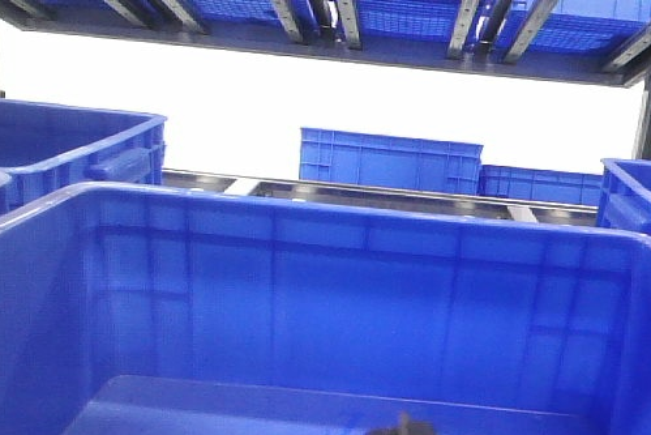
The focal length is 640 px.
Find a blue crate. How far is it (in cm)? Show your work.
Pixel: (334, 156)
Edges: (302, 153), (477, 170)
Size in pixels = sqrt((477 - 302)^2 + (170 - 153)^2) = 176 px
True size: about 41.7 cm
Depth = focal length * true size / size in pixels = 640 * 41.7 / 176 = 151.6 cm
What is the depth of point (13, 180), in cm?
47.7
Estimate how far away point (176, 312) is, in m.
0.504
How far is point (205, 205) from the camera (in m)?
0.472
